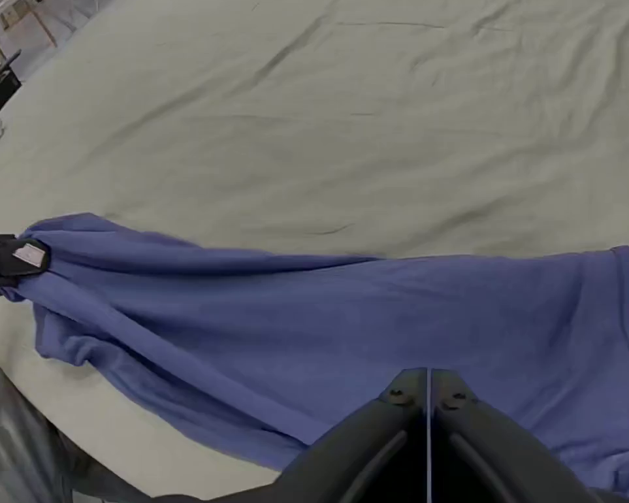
Input: the camera and the surface at (599, 23) more than 900 mm apart?
A: No
B: Yes
Output: A
Input: does the camera sit more than 700 mm from the surface at (147, 73)
A: Yes
B: No
Output: B
Input: Which is the closer of the two, the surface at (270, 199) or the surface at (226, 392)?
A: the surface at (270, 199)
B: the surface at (226, 392)
Output: B
Input: Is the surface at (362, 323) farther from the camera than the surface at (532, 153), or is it the other way around?
A: the surface at (532, 153)
B: the surface at (362, 323)
Output: A
Input: What distance is the surface at (462, 208) from the camera at?
A: 285 mm
B: 174 mm
Output: A
Input: what is distance between the surface at (599, 23) and the surface at (362, 323)
A: 301 mm
B: 565 mm
Output: B
